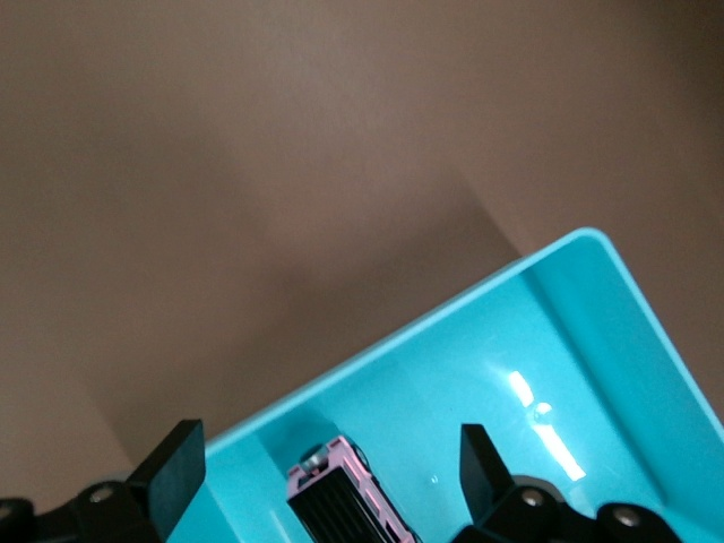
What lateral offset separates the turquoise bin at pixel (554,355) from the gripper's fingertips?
Roughly 15.8 centimeters to the right for the turquoise bin at pixel (554,355).
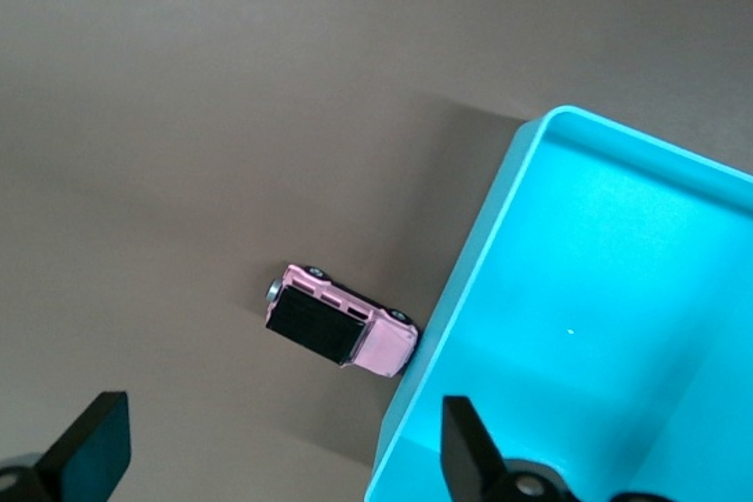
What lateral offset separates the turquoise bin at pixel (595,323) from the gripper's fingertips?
Roughly 24.1 centimeters to the right for the turquoise bin at pixel (595,323).
